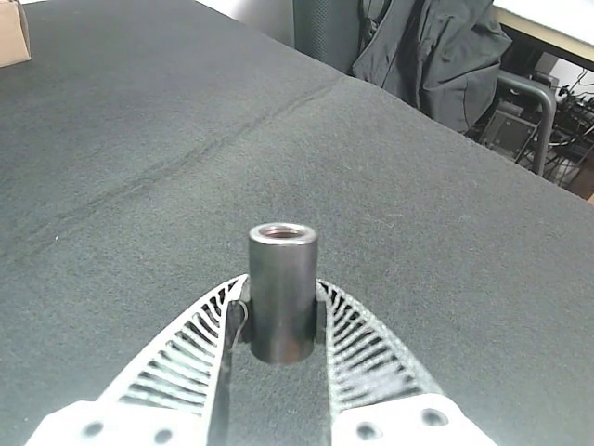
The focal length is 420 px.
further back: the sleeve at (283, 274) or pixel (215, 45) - pixel (215, 45)
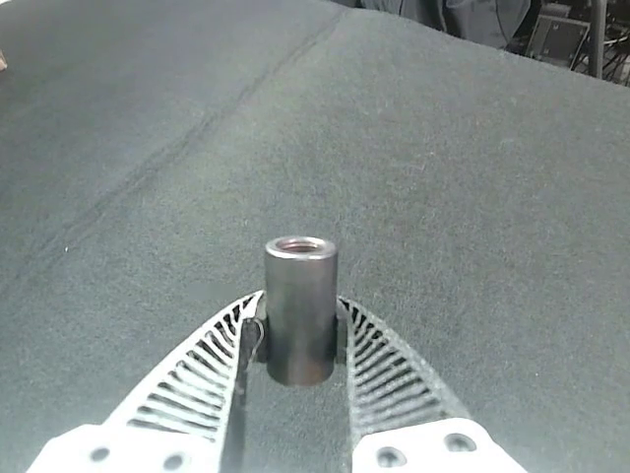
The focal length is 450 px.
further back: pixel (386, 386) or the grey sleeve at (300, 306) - the grey sleeve at (300, 306)
